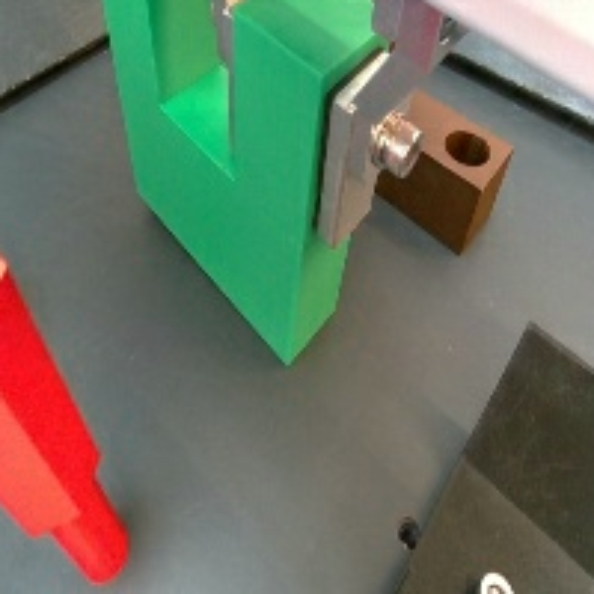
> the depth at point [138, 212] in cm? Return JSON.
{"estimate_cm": 22.2}
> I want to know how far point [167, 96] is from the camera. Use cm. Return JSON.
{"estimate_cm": 17.4}
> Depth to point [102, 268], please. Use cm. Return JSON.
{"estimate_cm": 20.4}
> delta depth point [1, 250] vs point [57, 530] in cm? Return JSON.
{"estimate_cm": 9.2}
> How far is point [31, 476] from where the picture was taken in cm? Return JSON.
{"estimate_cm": 9.2}
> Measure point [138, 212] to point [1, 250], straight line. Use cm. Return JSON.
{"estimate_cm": 6.4}
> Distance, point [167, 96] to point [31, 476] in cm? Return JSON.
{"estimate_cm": 11.8}
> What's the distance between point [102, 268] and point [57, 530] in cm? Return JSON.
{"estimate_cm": 10.7}
